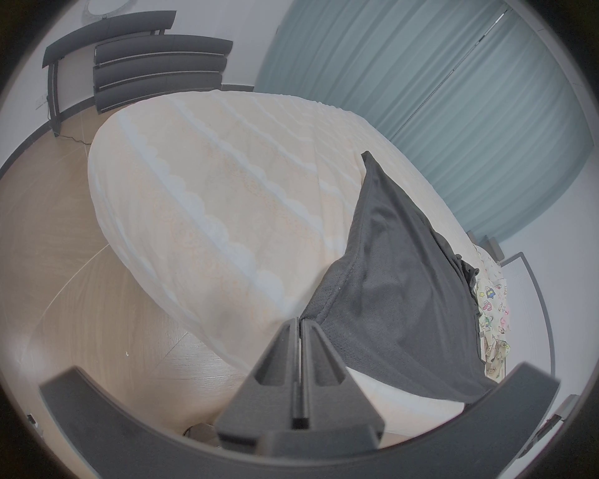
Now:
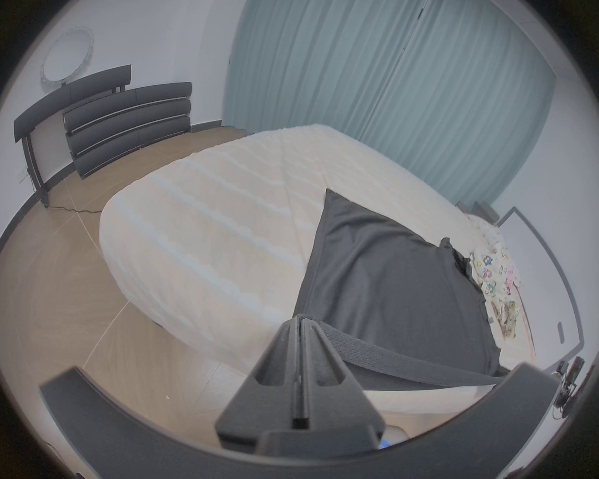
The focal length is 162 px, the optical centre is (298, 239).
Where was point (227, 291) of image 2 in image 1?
[211, 234]
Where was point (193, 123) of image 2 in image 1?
[224, 82]
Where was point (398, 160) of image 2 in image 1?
[423, 172]
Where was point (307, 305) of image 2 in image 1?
[320, 283]
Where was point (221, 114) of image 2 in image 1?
[255, 81]
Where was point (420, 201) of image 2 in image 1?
[439, 215]
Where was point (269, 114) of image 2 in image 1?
[304, 92]
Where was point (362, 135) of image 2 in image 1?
[393, 136]
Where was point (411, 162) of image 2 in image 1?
[435, 178]
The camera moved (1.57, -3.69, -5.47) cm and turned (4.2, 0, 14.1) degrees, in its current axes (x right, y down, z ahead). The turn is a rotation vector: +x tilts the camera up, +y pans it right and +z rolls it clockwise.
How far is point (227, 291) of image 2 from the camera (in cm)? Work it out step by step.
Match in image 1: (211, 234)
Lens distortion: too large to triangulate
Depth by eye ≈ 16.3 cm
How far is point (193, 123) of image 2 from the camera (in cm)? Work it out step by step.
Match in image 1: (224, 82)
Lens distortion: too large to triangulate
Depth by eye ≈ 133.0 cm
